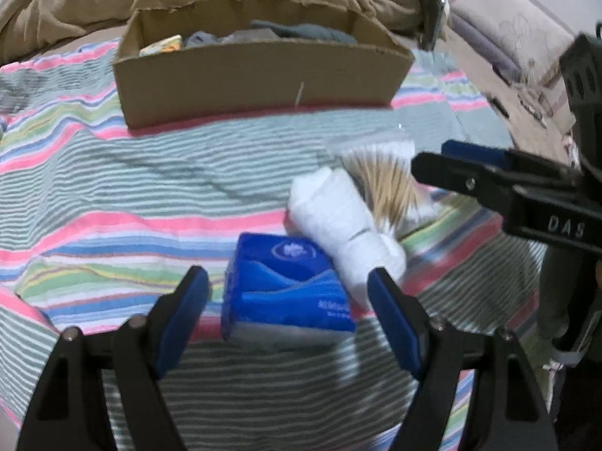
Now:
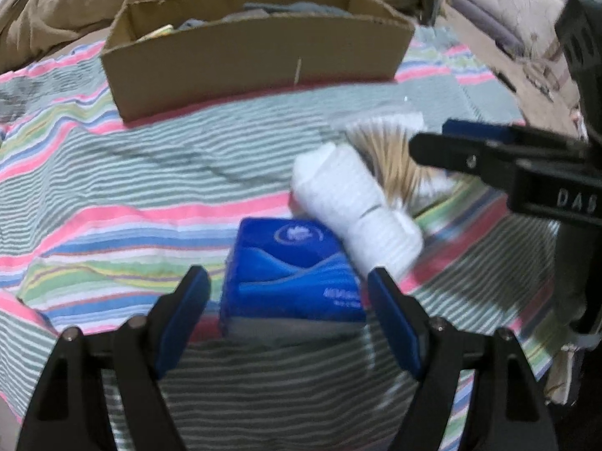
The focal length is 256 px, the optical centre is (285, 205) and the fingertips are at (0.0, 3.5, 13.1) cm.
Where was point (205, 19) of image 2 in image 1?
[214, 33]
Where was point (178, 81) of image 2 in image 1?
[186, 95]
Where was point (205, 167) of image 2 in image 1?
[207, 182]
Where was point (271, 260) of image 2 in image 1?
[269, 273]
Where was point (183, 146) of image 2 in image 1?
[186, 160]
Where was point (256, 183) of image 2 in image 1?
[254, 200]
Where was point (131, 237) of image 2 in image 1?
[134, 244]
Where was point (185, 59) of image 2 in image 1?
[194, 75]
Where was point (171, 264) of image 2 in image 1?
[171, 272]
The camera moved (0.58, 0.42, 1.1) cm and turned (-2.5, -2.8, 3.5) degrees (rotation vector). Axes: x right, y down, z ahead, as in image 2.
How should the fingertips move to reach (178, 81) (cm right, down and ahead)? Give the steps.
Same point in image 1: (186, 95)
Lens distortion: too large to triangulate
Estimated depth ≈ 15.3 cm
Right of the camera ≈ -7.5 cm
Down from the camera ≈ -8.7 cm
Offset = (right, down, depth) − fingertips = (-7.5, -8.7, 15.3) − (0.0, 3.5, 13.1) = (-7.5, -12.2, 2.2) cm
Is that point where the fingertips would close? no
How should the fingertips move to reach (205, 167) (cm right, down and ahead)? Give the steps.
Same point in image 1: (207, 182)
Lens distortion: small
Without the rotation = (207, 182) rotated by (2.5, 2.8, -3.5) degrees = (219, 175)
Shift in x = 219 − 205 = 14 px
Pixels from centre = 219 − 285 = -66 px
Depth = (focal length × move right − pixels from centre × move ahead) ÷ shift = (256 × 0.58 − (-66) × 1.1) ÷ 14 = (148.48 − (-72.6)) ÷ 14 = 221.08 ÷ 14 = 15.8 cm
Right of the camera ≈ -5.1 cm
Down from the camera ≈ -2.5 cm
Offset = (right, down, depth) − fingertips = (-5.1, -2.5, 15.8) − (0.0, 3.5, 13.1) = (-5.1, -6.0, 2.7) cm
Is that point where the fingertips would close? no
